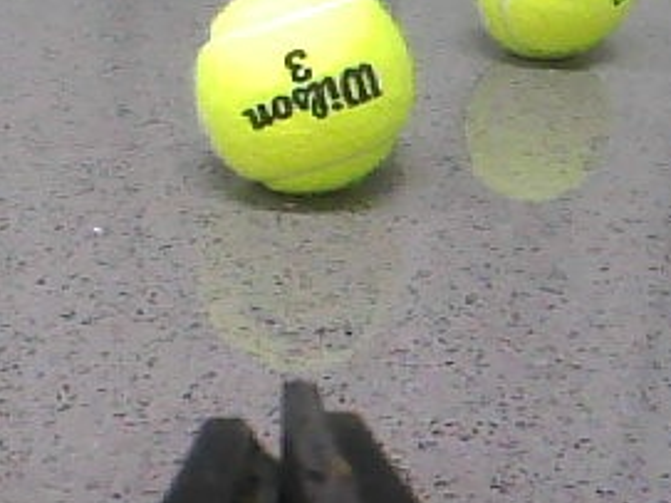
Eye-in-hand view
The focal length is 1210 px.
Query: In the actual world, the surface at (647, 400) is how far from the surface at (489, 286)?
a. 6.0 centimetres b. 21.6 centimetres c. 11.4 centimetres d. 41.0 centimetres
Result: a. 6.0 centimetres
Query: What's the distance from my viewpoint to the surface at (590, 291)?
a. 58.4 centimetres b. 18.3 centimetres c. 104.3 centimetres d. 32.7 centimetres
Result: d. 32.7 centimetres
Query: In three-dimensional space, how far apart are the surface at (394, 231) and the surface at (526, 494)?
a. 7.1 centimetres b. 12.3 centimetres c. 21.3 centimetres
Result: b. 12.3 centimetres
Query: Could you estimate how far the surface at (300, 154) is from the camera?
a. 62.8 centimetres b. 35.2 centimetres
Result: b. 35.2 centimetres
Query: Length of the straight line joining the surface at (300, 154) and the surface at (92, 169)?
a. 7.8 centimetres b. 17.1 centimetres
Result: a. 7.8 centimetres
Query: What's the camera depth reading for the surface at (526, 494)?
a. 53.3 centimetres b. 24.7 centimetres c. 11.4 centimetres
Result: b. 24.7 centimetres
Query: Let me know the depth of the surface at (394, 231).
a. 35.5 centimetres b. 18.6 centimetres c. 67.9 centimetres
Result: a. 35.5 centimetres
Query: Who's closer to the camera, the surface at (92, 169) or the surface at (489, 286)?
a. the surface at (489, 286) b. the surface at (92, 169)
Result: a. the surface at (489, 286)
